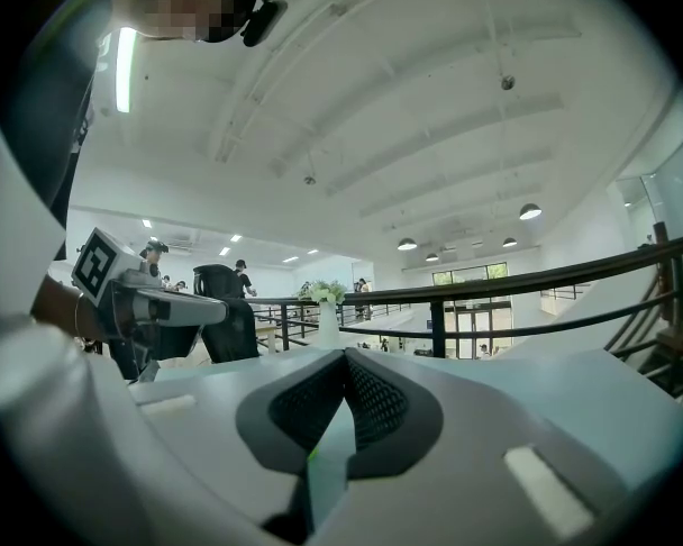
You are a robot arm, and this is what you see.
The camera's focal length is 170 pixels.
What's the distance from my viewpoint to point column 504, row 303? About 4686 mm from the camera.
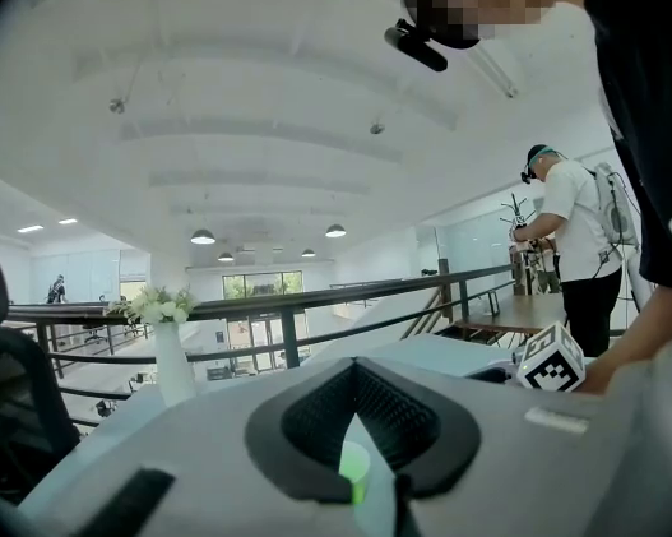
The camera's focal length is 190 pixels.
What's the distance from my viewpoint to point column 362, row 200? About 5485 mm from the camera.
